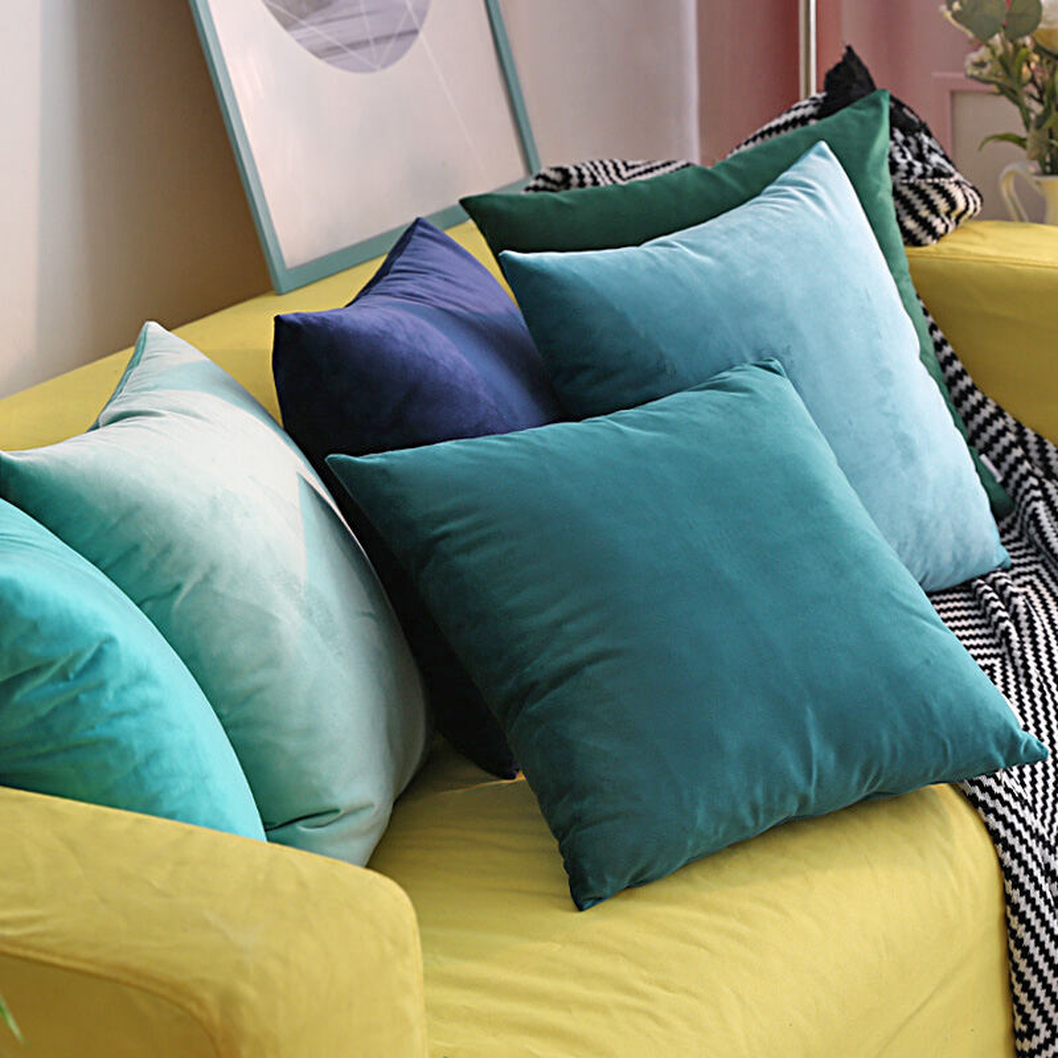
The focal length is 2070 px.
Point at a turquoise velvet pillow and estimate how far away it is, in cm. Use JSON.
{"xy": [683, 626], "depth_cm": 158.8}
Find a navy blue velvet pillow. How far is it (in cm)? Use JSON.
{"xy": [415, 398], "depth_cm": 175.2}
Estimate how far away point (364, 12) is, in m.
2.523
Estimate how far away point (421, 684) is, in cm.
175.3
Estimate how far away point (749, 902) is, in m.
1.564
